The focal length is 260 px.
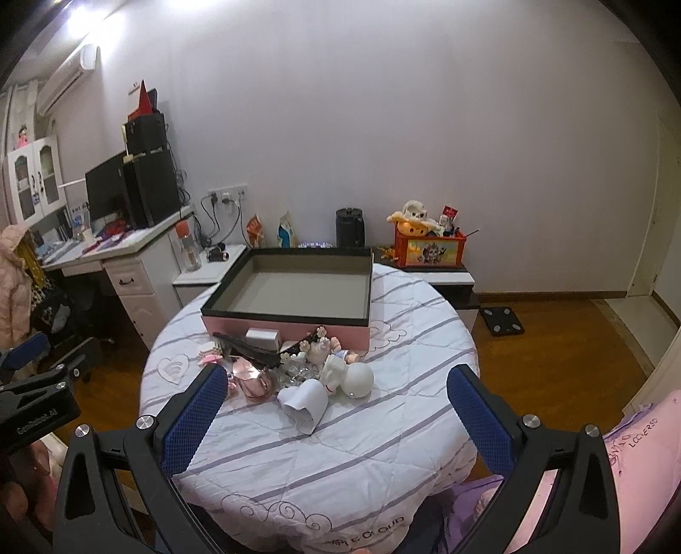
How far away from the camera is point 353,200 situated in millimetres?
1296

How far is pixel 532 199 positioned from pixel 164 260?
207.1cm

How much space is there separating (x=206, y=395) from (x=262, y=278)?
0.512 metres

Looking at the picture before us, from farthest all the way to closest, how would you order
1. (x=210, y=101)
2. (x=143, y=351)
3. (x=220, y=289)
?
(x=143, y=351)
(x=210, y=101)
(x=220, y=289)

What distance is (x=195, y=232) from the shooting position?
53.91 inches

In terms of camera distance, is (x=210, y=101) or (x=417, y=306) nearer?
(x=417, y=306)

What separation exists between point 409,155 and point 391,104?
0.280 m

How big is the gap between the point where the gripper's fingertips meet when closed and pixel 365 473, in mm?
193

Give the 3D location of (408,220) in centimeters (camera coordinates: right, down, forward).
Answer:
(31.9, -31.4, 108.4)

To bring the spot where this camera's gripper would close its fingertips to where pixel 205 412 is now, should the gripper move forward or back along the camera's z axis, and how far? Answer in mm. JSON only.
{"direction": "back", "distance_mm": 45}

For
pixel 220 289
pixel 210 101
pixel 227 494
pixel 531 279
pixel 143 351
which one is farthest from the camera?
pixel 531 279

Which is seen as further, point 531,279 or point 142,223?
point 531,279

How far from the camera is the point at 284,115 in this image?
41.66 inches

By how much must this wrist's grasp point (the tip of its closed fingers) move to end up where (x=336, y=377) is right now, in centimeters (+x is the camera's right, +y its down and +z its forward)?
(0.0, 6.8, 18.2)

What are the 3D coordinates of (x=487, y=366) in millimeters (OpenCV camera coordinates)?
(790, 382, 1159)

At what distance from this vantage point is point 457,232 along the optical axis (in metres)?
1.169

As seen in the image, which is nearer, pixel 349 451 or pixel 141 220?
pixel 349 451

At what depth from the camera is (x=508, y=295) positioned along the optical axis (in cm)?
154.5

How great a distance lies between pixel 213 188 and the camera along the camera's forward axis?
127.8cm

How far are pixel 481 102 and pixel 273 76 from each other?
1.057m

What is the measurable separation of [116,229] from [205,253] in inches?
24.00

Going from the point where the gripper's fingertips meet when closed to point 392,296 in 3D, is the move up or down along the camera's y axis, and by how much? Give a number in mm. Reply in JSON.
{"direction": "up", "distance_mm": 29}

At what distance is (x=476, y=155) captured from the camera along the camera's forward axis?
3.597ft

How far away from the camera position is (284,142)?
1140 millimetres

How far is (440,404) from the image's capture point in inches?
11.76

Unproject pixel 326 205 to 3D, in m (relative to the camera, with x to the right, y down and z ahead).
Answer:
(-0.049, -0.451, 1.318)

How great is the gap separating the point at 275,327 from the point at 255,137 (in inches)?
45.47
